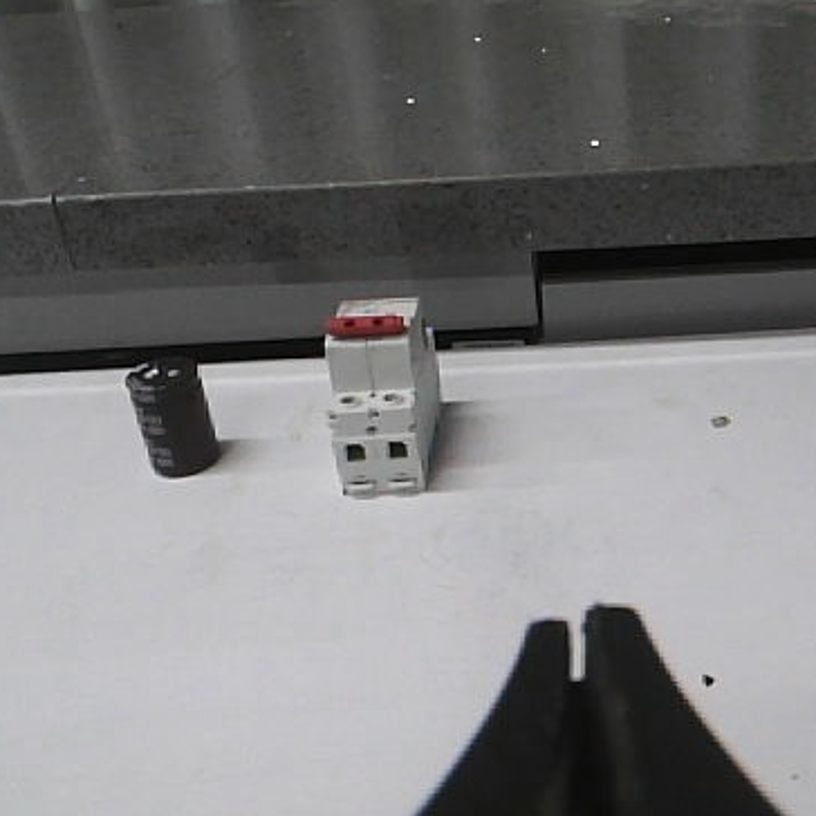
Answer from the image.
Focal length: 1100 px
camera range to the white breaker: 0.459 meters
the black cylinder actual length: 0.052 meters
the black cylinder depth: 0.474 meters
